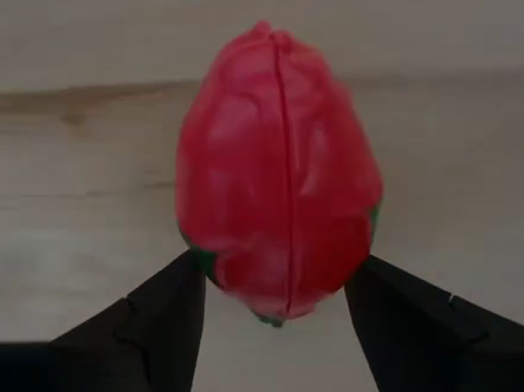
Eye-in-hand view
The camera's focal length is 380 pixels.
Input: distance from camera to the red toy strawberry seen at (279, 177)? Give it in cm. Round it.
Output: Looks like 8 centimeters.
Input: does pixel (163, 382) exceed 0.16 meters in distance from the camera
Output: nope
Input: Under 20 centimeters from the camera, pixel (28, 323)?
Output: yep
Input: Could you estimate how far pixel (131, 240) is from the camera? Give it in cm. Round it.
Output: Looks like 13 centimeters.
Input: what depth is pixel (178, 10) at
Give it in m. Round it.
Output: Close to 0.11 meters.
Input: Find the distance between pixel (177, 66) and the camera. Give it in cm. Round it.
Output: 11 centimeters or so.
